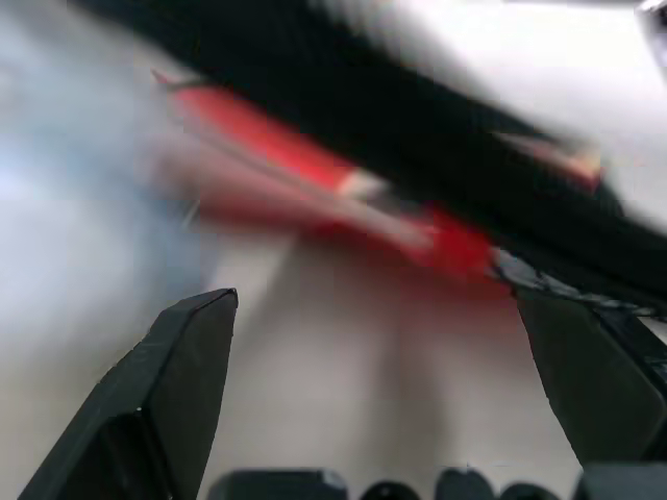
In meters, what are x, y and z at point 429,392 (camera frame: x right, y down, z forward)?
(0.029, 0.041, 0.122)

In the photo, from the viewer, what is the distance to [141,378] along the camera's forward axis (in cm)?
6.2

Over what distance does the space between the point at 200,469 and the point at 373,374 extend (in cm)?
6.3

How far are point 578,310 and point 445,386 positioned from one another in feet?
0.176

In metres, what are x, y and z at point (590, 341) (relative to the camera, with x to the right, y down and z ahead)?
(0.047, 0.016, 0.074)

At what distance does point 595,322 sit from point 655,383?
0.048 ft

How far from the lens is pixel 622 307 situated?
0.076 m

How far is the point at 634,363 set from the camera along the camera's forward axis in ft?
0.212

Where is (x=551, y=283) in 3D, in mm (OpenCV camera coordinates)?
(47, 6, 88)

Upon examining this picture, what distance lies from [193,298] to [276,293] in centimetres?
4.9

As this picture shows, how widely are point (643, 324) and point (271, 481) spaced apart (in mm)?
68

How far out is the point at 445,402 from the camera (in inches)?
4.71

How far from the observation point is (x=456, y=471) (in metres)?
0.056

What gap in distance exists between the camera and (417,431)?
0.117 m

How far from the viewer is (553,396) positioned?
87 millimetres

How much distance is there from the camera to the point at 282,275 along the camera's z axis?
13.7cm

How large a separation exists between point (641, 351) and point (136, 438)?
80 mm

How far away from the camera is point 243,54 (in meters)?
0.064
